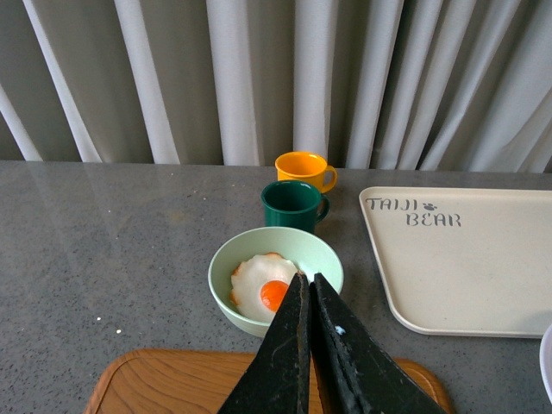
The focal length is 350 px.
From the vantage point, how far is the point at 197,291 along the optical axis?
37.7 cm

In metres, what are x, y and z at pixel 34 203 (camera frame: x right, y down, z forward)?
(-0.373, -0.014, 0.527)

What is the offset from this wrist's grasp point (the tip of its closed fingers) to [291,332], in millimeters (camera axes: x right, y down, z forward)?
(-5, 4, -29)

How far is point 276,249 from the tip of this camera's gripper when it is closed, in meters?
0.284

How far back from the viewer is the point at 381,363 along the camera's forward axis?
2.55 inches

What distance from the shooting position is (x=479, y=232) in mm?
463

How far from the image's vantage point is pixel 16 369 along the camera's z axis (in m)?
0.302

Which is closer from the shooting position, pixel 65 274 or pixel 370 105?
pixel 65 274

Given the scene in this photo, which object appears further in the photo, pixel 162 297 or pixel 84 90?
pixel 84 90

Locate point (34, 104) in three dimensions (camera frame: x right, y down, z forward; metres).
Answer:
(-0.414, -0.184, 0.585)

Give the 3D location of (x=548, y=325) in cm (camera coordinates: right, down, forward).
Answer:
(27.0, 11.3, 33.8)

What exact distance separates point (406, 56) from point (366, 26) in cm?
7.2

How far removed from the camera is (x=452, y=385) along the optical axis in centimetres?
28.9

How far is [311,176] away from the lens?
46.6cm

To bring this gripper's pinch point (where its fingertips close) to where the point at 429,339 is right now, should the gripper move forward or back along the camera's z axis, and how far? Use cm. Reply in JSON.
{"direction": "forward", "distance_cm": 22.5}

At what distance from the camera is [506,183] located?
57.6 cm

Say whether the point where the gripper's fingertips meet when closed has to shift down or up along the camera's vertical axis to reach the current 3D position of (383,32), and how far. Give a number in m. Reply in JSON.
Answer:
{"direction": "up", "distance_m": 0.270}

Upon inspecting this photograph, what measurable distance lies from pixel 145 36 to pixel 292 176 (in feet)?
0.943

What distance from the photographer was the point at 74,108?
21.61 inches

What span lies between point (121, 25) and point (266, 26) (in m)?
0.209

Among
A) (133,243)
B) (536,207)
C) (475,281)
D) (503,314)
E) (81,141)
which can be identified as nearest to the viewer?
(503,314)

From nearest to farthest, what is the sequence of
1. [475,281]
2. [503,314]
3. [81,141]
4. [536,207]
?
[503,314]
[475,281]
[536,207]
[81,141]

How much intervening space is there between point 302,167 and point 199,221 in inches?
6.86

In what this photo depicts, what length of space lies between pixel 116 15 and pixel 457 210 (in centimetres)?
58.9

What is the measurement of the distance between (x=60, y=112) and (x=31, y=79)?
68mm

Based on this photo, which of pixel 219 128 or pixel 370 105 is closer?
pixel 370 105

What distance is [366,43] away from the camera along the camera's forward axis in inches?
19.61
